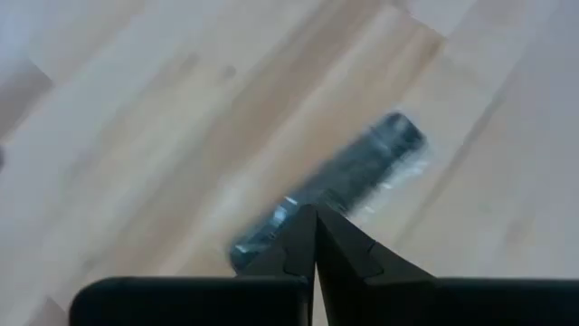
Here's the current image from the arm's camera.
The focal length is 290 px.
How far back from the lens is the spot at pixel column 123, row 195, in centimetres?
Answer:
16.5 centimetres
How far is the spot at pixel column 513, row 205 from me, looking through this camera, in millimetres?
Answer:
158 millimetres
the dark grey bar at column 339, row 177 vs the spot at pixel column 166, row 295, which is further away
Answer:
the dark grey bar at column 339, row 177
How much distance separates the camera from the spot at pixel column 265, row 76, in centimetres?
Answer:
18.1 centimetres
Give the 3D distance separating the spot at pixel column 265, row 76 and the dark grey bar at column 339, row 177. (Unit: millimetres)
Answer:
77 millimetres
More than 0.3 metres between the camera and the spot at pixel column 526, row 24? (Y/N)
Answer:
N
